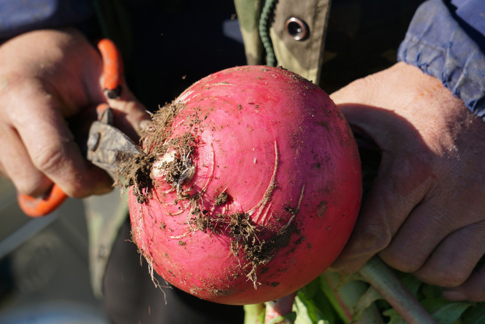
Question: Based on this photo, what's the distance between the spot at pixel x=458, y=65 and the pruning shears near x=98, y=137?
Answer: About 22.5 cm

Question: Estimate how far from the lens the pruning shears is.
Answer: About 38.5 cm

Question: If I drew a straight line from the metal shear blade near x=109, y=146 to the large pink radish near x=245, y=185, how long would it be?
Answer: About 11.4 cm

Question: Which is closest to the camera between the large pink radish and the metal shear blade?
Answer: The large pink radish

